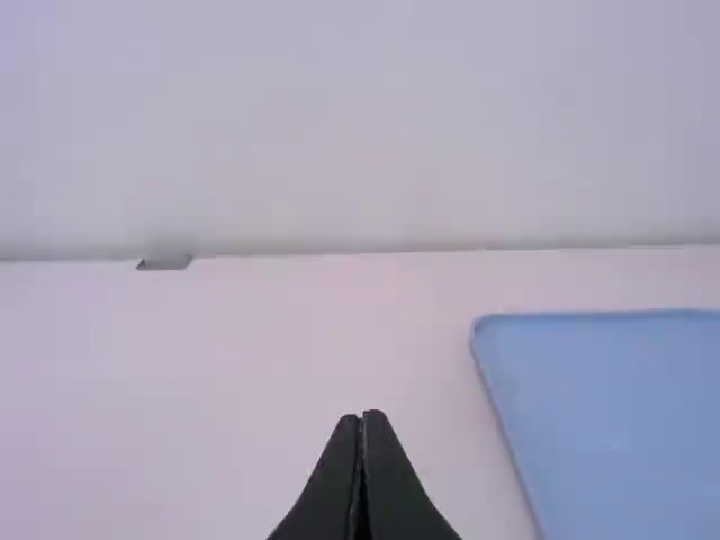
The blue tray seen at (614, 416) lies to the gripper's right.
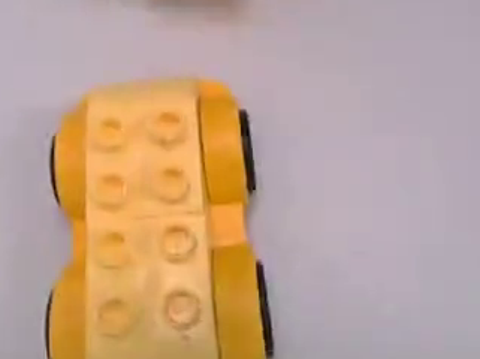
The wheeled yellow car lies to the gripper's left.
